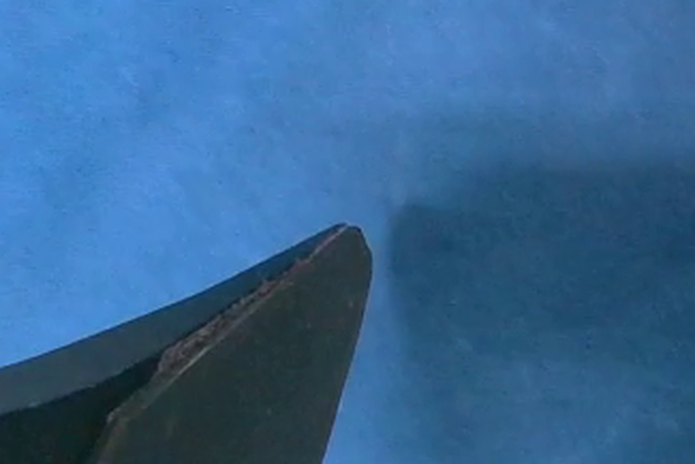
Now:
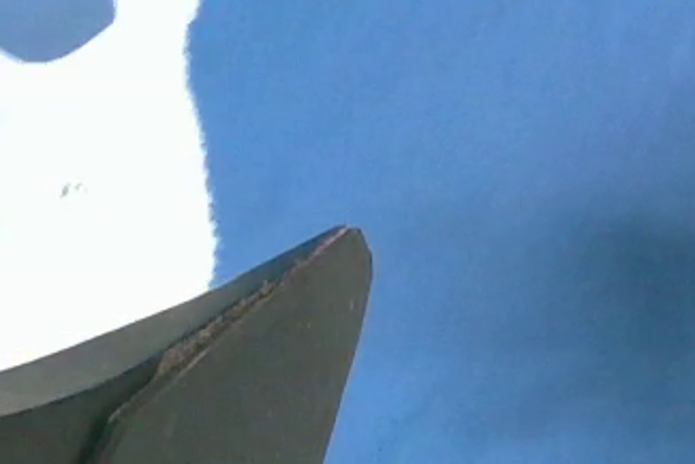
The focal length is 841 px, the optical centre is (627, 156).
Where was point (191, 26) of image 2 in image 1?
out of view
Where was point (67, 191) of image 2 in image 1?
out of view
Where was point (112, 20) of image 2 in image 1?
out of view
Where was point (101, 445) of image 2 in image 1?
on the gripper
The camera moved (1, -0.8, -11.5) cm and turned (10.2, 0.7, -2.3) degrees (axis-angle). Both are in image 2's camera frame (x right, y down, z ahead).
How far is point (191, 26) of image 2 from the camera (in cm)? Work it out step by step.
Match in image 1: out of view, so can't triangulate
Depth by eye ≈ 27.1 cm
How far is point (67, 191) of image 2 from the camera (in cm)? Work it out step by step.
Match in image 1: out of view, so can't triangulate
Depth by eye ≈ 28.5 cm
